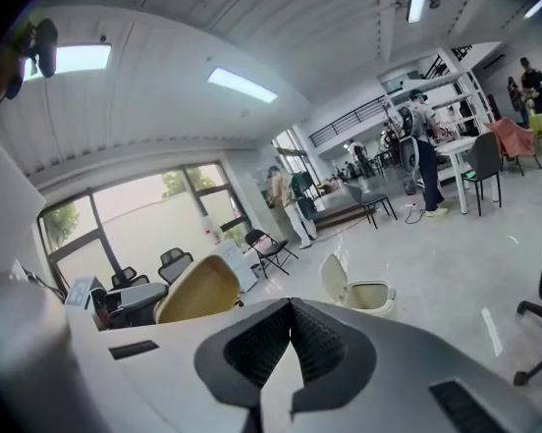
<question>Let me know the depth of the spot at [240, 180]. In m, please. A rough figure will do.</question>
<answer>~3.38 meters.</answer>
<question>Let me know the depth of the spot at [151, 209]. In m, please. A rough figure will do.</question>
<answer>~2.25 meters.</answer>
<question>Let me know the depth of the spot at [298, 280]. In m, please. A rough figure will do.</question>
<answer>~1.86 meters.</answer>
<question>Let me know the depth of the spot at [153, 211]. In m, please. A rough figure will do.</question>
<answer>~2.26 meters.</answer>
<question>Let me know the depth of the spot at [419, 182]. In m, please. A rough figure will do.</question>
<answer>~2.10 meters.</answer>
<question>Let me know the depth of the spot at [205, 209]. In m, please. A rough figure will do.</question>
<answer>~2.97 meters.</answer>
